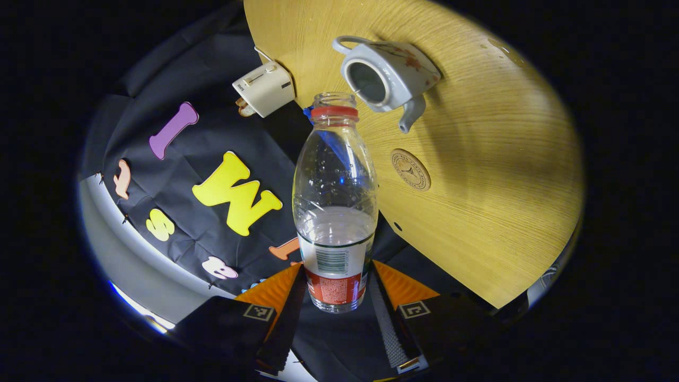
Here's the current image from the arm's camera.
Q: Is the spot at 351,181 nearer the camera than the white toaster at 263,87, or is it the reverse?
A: spot at 351,181
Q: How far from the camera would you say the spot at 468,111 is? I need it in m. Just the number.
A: 0.100
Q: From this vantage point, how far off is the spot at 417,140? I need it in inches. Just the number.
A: 8.0
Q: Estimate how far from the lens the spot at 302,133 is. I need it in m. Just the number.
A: 0.576
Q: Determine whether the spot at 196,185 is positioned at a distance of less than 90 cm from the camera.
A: yes
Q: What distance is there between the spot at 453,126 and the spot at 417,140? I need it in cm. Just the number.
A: 7.4
